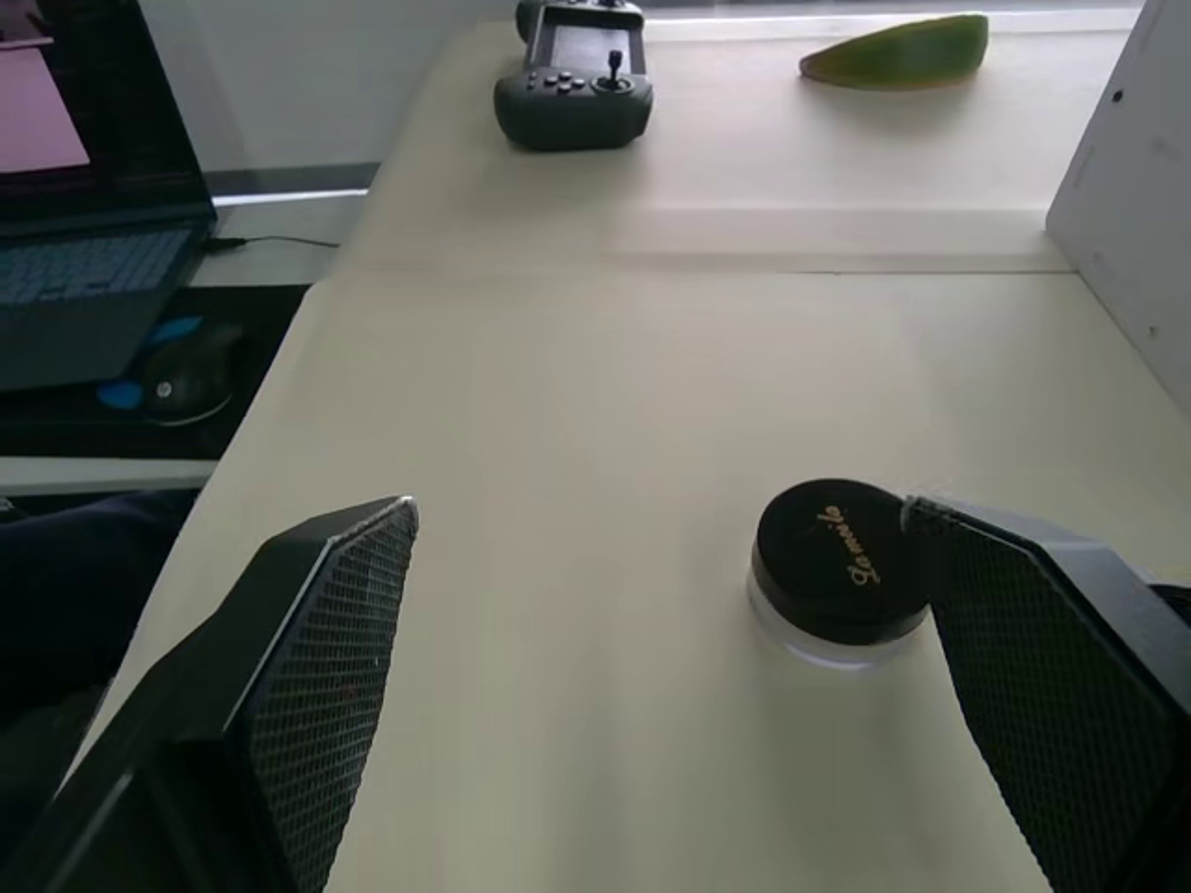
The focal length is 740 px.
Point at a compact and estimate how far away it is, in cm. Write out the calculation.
Position in the image: (838, 568)
Edges: (809, 482), (853, 664)
Apparent size = √((853 − 809)² + (664 − 482)²) = 187 px
True size ≈ 5.3 cm
Distance = focal length × true size ÷ apparent size = 740 × 5.3 ÷ 187 = 21.0 cm
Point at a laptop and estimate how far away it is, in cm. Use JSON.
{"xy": [93, 261], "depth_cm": 67.3}
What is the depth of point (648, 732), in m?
0.196
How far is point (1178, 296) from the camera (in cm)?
27.8
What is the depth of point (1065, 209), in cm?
35.1
